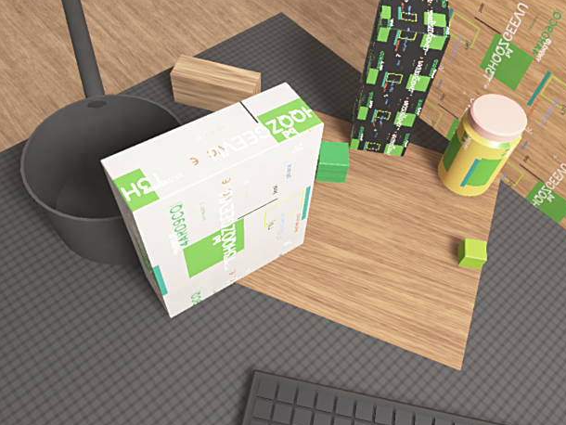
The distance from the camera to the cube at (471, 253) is 57.0 cm.
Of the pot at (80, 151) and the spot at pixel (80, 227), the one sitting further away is the pot at (80, 151).
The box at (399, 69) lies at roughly 55.9 cm from the camera.
